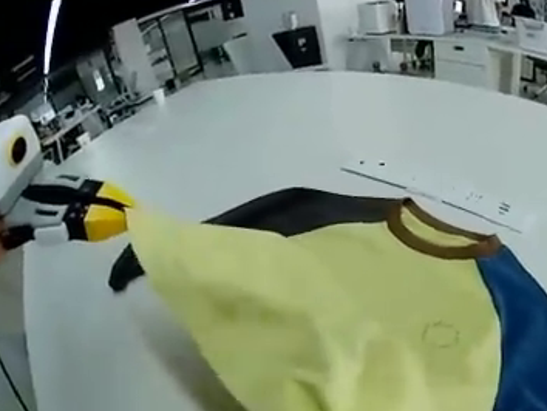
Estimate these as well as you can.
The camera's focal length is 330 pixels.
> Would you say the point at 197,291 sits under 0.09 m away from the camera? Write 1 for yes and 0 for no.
0
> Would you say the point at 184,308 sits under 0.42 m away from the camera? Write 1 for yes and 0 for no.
1
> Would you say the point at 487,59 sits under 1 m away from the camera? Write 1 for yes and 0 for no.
0
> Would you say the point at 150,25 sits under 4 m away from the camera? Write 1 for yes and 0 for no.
0
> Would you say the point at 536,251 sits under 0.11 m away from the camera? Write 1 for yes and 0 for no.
0
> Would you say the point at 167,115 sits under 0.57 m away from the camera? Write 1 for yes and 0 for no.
0
